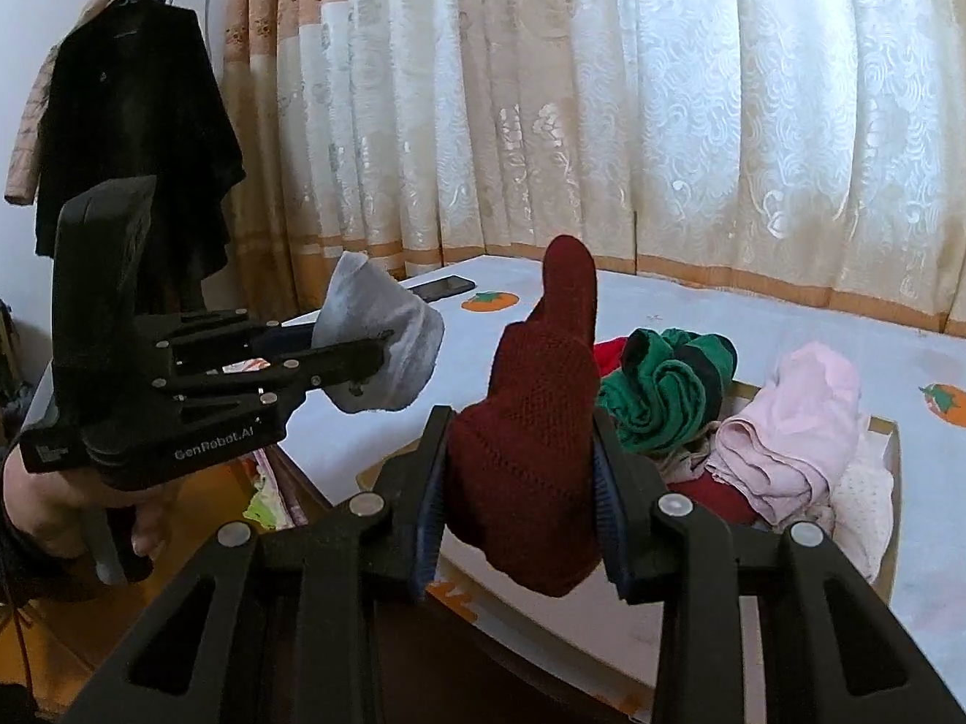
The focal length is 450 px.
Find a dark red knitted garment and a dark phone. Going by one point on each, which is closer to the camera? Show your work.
Dark red knitted garment: at (520, 447), depth ≈ 9.2 cm
Dark phone: at (451, 286), depth ≈ 71.0 cm
Compare the depths: 9.2 < 71.0
Answer: dark red knitted garment
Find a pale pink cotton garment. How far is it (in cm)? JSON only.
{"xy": [788, 444], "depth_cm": 18.5}
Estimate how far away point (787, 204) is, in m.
0.514
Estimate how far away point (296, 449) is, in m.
0.328
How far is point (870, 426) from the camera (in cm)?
25.7
